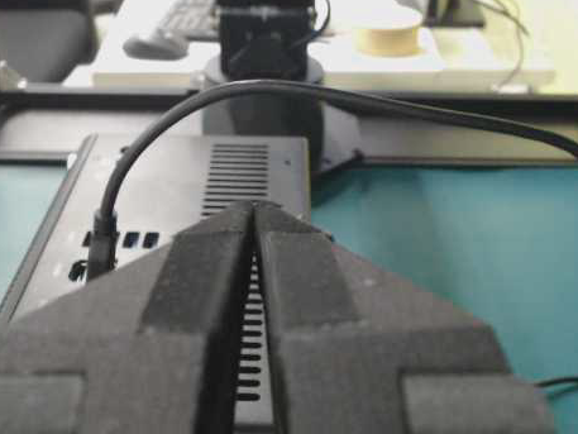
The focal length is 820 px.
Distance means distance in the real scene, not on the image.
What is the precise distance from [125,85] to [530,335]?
2.078 ft

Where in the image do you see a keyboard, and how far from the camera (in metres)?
[189,8], 1.239 metres

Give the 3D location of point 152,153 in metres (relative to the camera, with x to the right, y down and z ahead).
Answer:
(-0.067, -0.031, 0.405)

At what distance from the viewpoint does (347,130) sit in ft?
2.78

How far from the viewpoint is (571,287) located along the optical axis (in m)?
0.64

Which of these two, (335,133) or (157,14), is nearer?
(335,133)

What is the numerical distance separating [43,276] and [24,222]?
0.41 meters

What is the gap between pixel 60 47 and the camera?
1.80 metres

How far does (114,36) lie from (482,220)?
629 mm

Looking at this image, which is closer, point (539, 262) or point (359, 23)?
point (539, 262)

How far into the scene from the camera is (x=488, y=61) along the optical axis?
1.08m

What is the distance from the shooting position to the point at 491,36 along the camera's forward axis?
1173 millimetres

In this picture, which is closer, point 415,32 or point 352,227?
point 352,227

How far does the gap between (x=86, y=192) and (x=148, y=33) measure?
759 mm

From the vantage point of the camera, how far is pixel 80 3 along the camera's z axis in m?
1.98

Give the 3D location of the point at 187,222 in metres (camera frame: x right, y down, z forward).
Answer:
(-0.043, 0.002, 0.353)

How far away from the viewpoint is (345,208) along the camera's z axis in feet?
2.43

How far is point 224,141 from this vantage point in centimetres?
42.0
